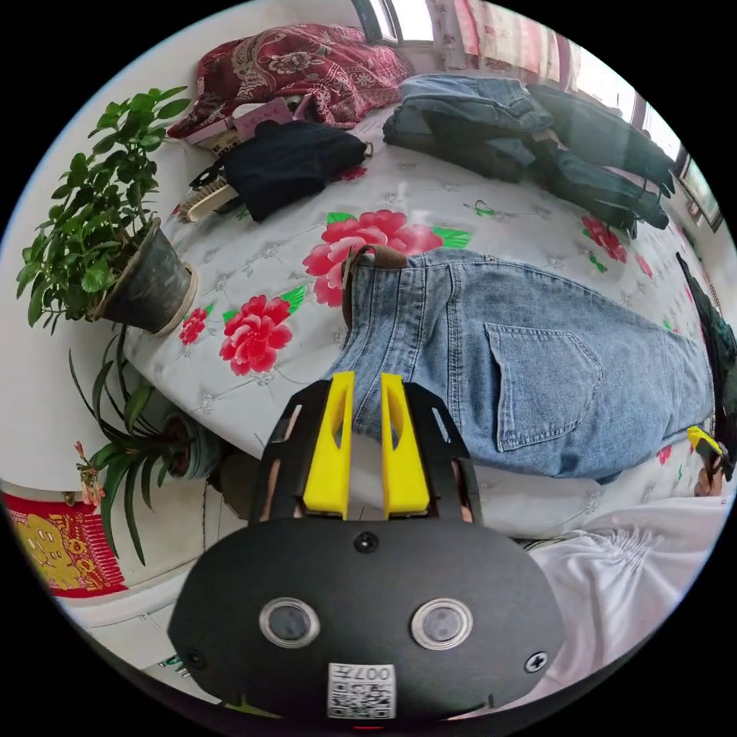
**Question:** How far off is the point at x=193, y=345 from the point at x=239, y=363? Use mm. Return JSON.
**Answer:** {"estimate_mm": 128}

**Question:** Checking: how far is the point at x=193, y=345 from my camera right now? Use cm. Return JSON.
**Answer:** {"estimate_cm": 29.4}

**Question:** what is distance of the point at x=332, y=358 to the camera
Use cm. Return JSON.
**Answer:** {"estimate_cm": 25.4}

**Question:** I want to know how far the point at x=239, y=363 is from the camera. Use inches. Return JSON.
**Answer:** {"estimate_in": 10.6}

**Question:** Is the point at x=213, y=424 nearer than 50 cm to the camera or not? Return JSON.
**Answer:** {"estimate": true}

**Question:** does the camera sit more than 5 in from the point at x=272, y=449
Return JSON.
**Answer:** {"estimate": false}

